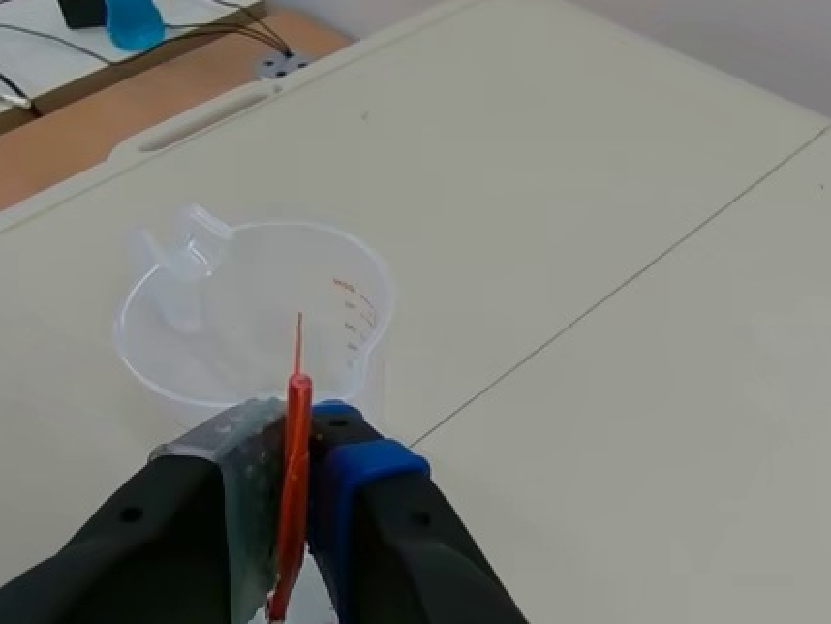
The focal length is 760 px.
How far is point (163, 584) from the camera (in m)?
0.09
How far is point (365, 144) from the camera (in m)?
0.46
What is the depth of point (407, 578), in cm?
8.0
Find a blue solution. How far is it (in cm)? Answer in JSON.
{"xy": [134, 20], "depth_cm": 93.0}
